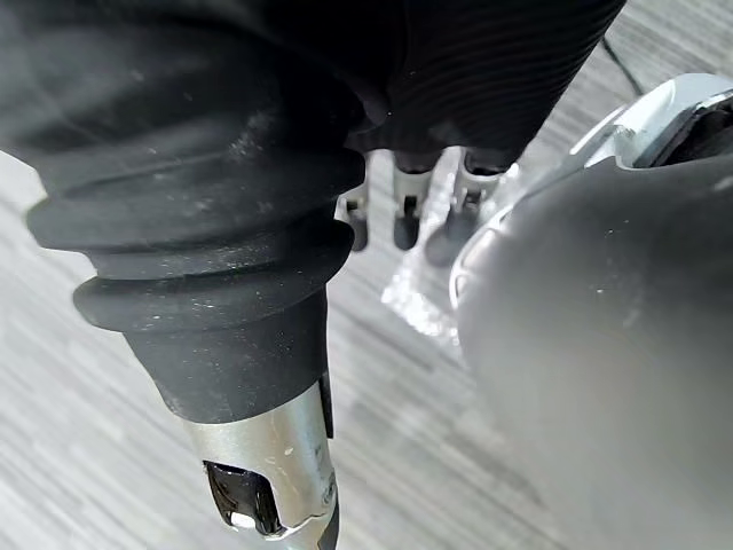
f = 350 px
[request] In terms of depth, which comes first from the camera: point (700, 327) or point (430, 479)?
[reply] Point (700, 327)
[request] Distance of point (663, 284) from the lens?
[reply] ~3.8 in
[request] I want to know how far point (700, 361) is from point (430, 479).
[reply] ~24.4 in
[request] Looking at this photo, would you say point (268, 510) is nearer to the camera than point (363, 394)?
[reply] Yes
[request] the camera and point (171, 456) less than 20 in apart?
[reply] No
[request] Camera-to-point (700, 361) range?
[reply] ~4.1 in
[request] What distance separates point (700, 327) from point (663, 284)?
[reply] ~0.9 in
